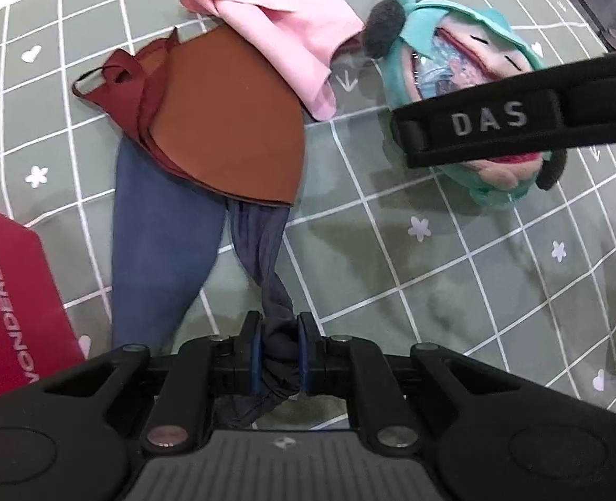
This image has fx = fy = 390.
Prompt: Can you see whether pixel (565, 119) or the navy cloth at (162, 246) is farther from the camera?
1. the navy cloth at (162, 246)
2. pixel (565, 119)
Response: 1

Prompt: Depth of pixel (244, 364) from the viewer?
1. 9.7 centimeters
2. 19.4 centimeters
Response: 1

Prompt: Pixel (599, 106) and pixel (544, 199): how much farther off is the second one?
1. 16.0 centimeters
2. 28.2 centimeters
Response: 1

Prompt: How far from the camera would you say pixel (575, 2) is?
1. 152.4 centimeters
2. 93.3 centimeters
3. 57.1 centimeters
Response: 2

